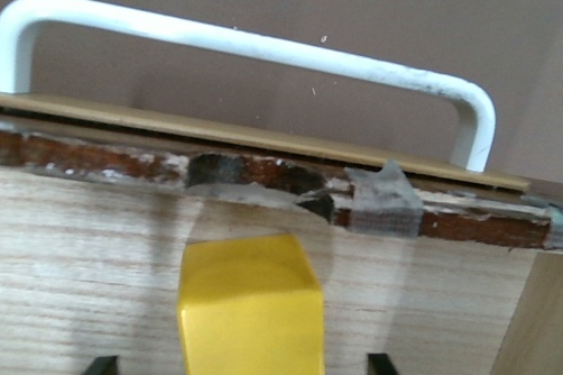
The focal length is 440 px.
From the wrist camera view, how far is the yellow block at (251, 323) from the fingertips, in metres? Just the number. 0.032
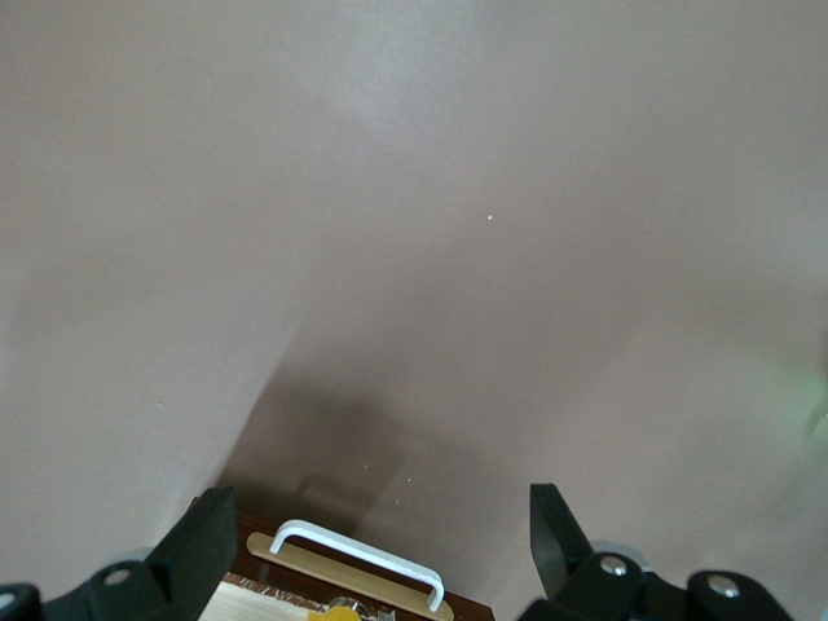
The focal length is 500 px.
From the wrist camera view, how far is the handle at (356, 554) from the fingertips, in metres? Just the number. 0.324
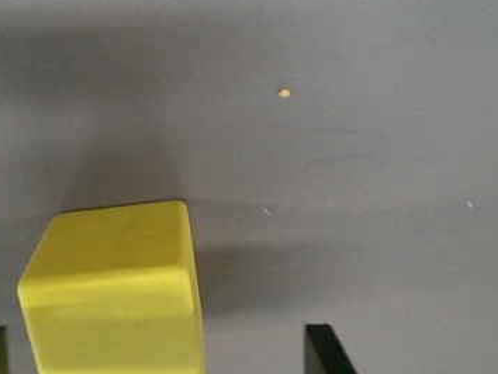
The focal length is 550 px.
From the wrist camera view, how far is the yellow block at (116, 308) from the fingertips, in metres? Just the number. 0.020
